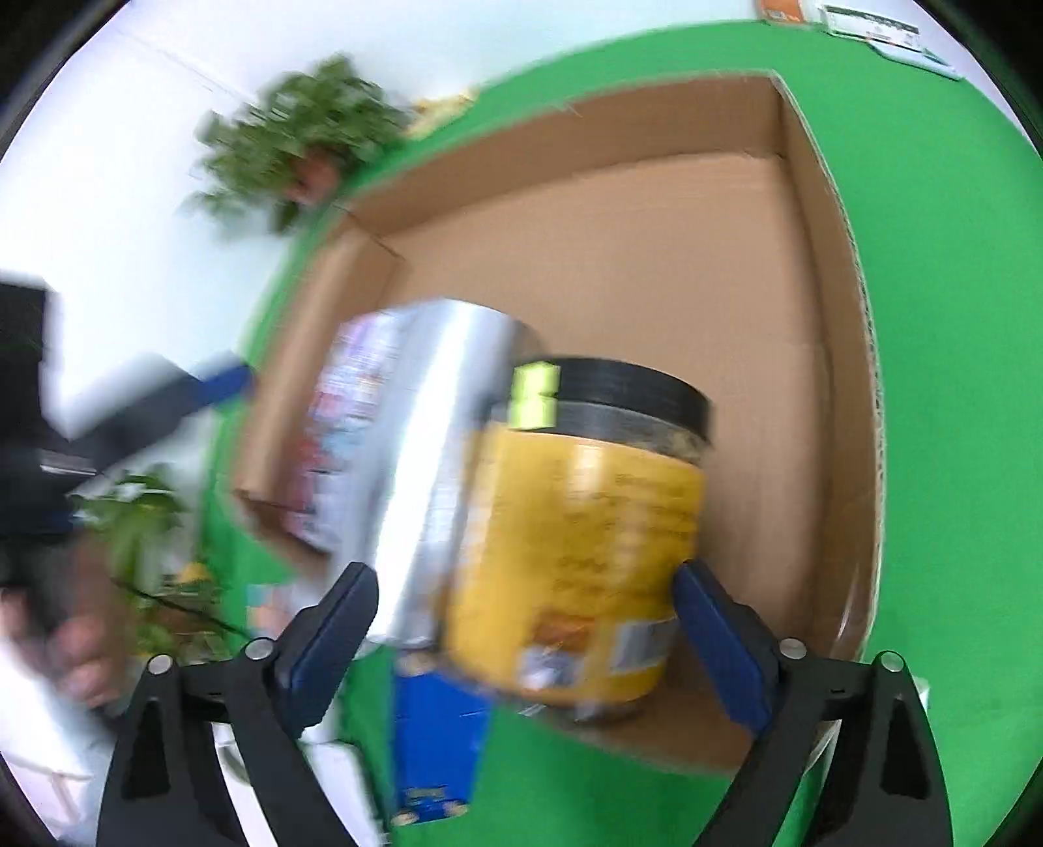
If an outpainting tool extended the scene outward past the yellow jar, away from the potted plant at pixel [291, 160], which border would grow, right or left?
right
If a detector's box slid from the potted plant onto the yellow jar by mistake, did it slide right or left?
right
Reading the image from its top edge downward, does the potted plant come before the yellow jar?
yes
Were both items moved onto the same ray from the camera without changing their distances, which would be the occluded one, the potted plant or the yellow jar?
the potted plant
